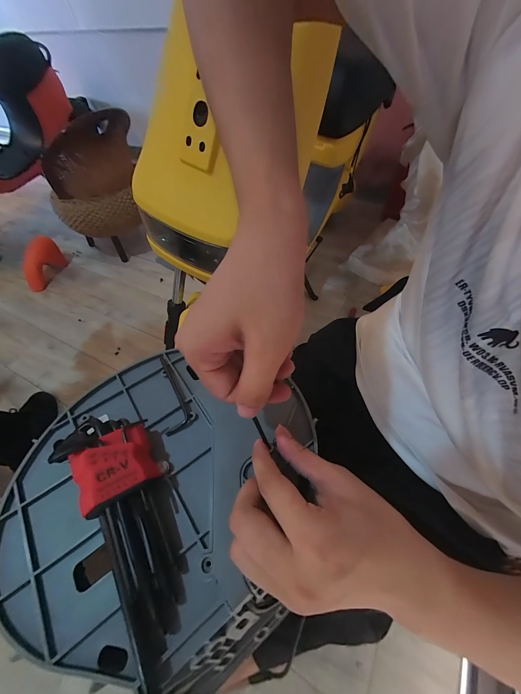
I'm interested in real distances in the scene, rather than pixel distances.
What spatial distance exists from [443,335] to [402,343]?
0.098 m

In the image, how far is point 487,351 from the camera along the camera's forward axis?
0.667 ft

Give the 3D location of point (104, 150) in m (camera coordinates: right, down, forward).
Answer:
(-0.635, -0.800, 1.045)

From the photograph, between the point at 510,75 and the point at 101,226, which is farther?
the point at 101,226

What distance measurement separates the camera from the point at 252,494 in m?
0.176

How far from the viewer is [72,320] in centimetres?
120.0

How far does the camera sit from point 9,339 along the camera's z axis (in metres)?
1.153

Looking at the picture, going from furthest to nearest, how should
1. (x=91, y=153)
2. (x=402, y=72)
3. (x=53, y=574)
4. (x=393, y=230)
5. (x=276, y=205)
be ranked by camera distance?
(x=393, y=230) > (x=91, y=153) > (x=402, y=72) > (x=53, y=574) > (x=276, y=205)

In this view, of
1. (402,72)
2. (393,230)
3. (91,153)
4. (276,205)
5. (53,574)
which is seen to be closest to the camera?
(276,205)

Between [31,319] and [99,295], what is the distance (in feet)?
1.041

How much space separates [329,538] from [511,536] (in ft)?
0.979

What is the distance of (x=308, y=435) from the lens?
233 mm

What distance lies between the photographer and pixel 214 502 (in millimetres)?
203

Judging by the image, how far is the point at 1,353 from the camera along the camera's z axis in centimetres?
109.2

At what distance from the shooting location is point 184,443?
0.229m

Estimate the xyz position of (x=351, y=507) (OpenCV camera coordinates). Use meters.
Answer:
(0.059, 0.104, 0.165)

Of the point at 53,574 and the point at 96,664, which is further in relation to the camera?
the point at 53,574

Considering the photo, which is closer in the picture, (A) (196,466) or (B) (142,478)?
(B) (142,478)

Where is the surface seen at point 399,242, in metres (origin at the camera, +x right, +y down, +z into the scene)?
(0.637, -0.483, 1.179)

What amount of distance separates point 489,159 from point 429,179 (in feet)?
2.949

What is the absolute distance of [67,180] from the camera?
3.489 ft

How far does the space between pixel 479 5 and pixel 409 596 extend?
13.96 inches

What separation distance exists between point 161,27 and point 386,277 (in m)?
1.888
